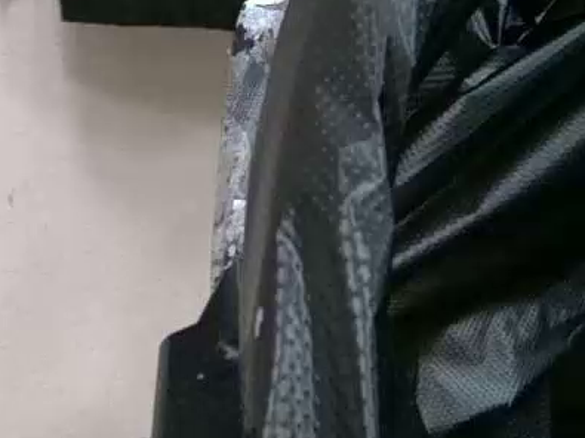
Query: Give me the range from the camera to the surface at (191, 127). Answer in a sentence.
Result: Measured from the camera, the surface at (191, 127) is 20.7 inches away.
Query: Tell me the distance between the camera and the surface at (68, 278). Answer in a sentence.
Result: The z-distance from the camera to the surface at (68, 278) is 20.8 inches.
Query: Estimate depth: the surface at (148, 107). Answer in a sentence.
Result: Judging by eye, the surface at (148, 107) is 19.8 inches from the camera.
Query: How far off is the surface at (194, 88) from whoever took this picture? Answer in a sentence.
Result: The surface at (194, 88) has a depth from the camera of 20.3 inches.
